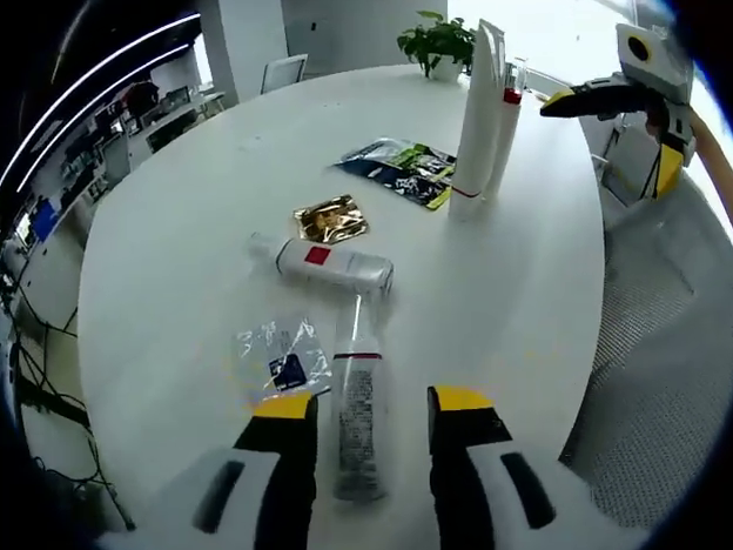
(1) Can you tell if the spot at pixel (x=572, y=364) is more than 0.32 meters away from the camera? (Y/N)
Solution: N
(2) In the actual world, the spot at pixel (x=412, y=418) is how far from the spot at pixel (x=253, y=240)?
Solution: ~0.182 meters
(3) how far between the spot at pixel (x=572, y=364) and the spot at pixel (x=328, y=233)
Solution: ~0.244 meters
